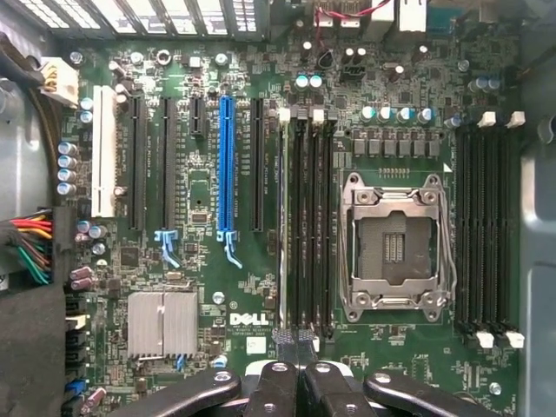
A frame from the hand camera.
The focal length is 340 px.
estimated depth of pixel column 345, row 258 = 0.236 metres
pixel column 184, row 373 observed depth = 0.238 metres
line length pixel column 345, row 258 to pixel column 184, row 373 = 0.138 metres
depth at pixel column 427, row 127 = 0.243 metres
